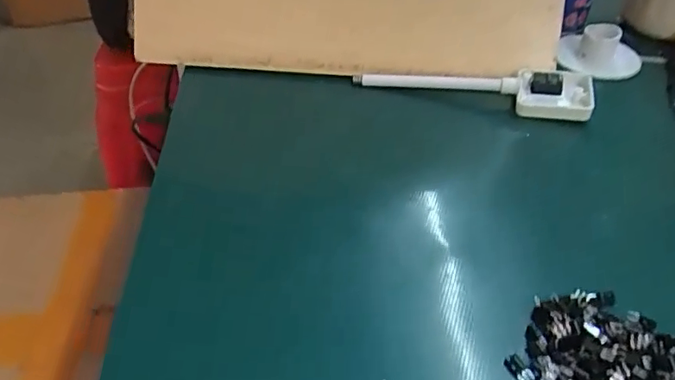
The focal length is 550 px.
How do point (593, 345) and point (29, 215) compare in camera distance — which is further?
point (29, 215)

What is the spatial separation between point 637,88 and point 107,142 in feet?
3.43

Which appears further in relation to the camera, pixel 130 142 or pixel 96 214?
pixel 130 142

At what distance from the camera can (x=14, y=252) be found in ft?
2.26

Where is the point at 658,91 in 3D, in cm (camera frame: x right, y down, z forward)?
(23.4, -7.2, 40.1)

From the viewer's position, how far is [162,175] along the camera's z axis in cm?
46.9

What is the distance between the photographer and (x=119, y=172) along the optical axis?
4.025ft

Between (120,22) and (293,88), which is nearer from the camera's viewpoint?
(293,88)

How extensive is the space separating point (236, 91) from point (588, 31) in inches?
10.94

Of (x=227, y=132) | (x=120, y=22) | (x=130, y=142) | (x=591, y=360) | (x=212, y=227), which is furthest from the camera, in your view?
(x=130, y=142)

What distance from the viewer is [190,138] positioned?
1.465 feet

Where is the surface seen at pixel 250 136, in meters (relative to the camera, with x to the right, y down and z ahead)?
(-0.069, -0.043, 0.439)

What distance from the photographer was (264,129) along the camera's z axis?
43.3 cm

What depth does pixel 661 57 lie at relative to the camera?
444 millimetres

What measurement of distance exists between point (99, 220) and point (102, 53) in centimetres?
46.9

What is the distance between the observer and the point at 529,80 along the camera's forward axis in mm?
384

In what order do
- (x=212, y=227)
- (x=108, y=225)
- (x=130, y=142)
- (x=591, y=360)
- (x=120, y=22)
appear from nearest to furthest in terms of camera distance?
1. (x=591, y=360)
2. (x=212, y=227)
3. (x=108, y=225)
4. (x=120, y=22)
5. (x=130, y=142)

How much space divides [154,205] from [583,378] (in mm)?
370

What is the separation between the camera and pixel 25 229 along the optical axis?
0.71 metres

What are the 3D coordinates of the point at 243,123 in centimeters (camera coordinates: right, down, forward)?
(-7.3, -5.2, 43.1)

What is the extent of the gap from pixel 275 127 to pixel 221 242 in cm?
12.3

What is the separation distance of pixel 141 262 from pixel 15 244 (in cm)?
31.6

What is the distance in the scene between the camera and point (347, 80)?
39.8 cm
